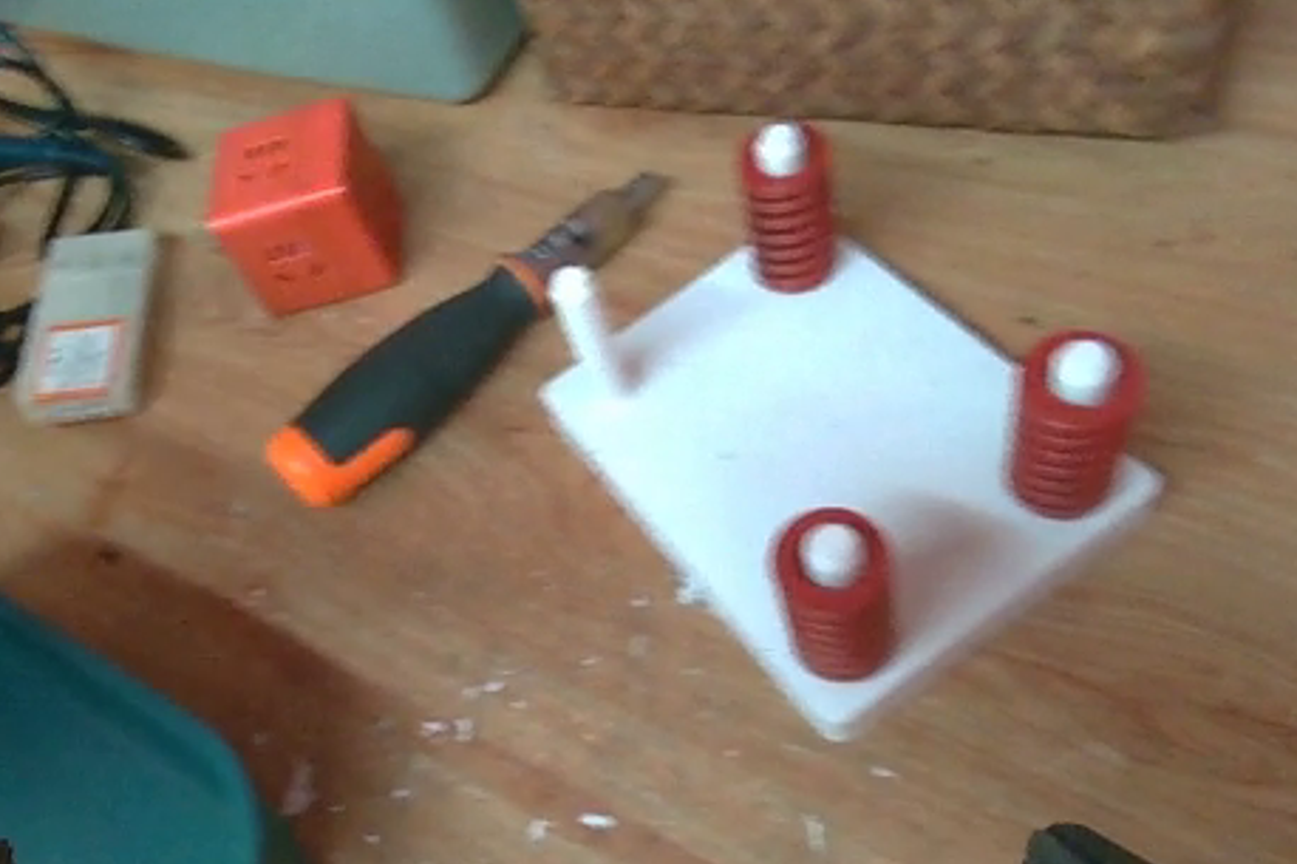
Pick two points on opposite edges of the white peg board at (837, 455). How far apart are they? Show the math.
Physical size ≈ 12.3 cm
Edge pixels: (689, 580), (978, 338)
Size in pixels = √((978 − 689)² + (580 − 338)²) = 377 px
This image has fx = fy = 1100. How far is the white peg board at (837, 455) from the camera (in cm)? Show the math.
Depth = focal length × physical size ÷ size in pixels = 1100 × 12.3 ÷ 377 = 35.9 cm
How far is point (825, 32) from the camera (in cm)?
39.5
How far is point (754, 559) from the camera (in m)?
0.338
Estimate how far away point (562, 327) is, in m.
0.428
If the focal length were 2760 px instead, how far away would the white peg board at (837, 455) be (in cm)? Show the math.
Depth = focal length × physical size ÷ size in pixels = 2760 × 12.3 ÷ 377 = 90.0 cm
